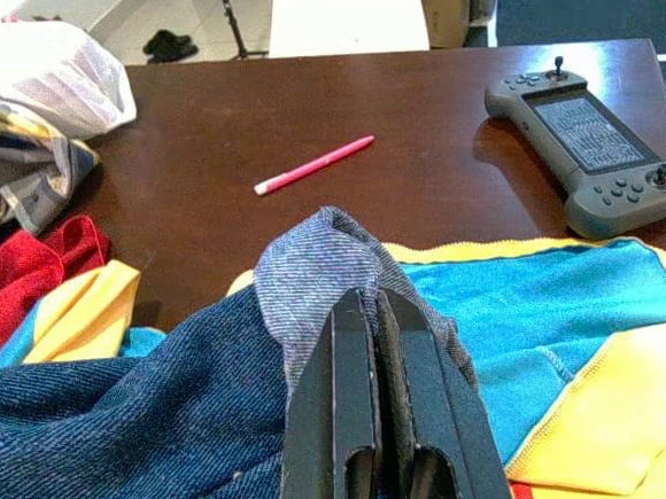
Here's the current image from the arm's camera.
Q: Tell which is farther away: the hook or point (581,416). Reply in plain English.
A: I don't see a hook.
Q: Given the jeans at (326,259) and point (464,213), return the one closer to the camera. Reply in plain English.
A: Of the jeans at (326,259) and point (464,213), the shallower in depth is the jeans at (326,259).
